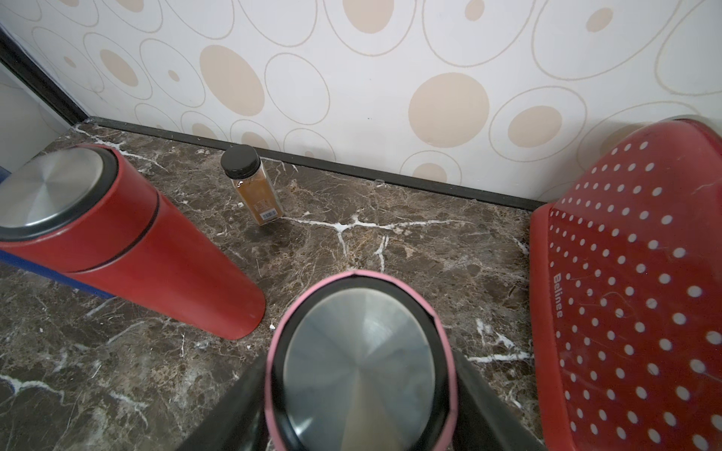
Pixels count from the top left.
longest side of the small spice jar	10.8 cm
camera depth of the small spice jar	29.4 cm
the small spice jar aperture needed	4.0 cm
